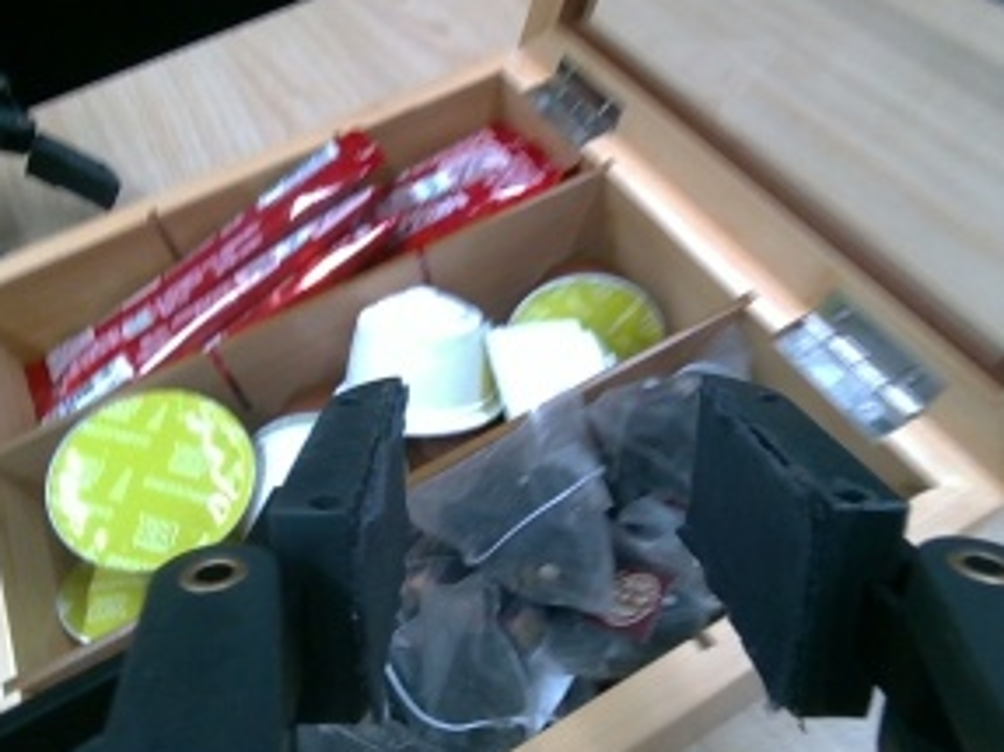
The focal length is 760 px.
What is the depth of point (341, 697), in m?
0.076
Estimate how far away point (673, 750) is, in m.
0.203
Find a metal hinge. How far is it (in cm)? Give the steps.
Position in the image: (844, 355)
Edge pixels: (802, 319), (914, 415)
Apparent span = √((914 - 802)² + (415 - 319)²) = 148 px
Real span ≈ 3.7 cm
Depth = focal length × real span / apparent span = 760 × 3.7 / 148 = 19.0 cm
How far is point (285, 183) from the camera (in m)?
0.264
